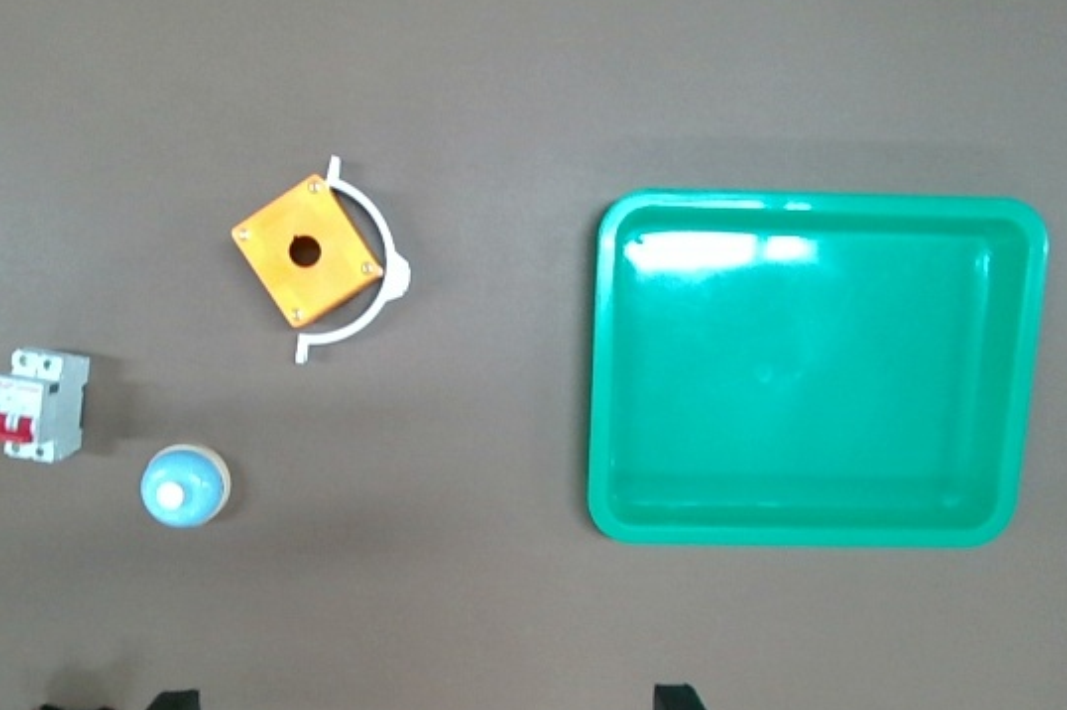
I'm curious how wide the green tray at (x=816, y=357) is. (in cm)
33.3 centimetres
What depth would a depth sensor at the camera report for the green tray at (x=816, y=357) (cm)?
59.4 centimetres
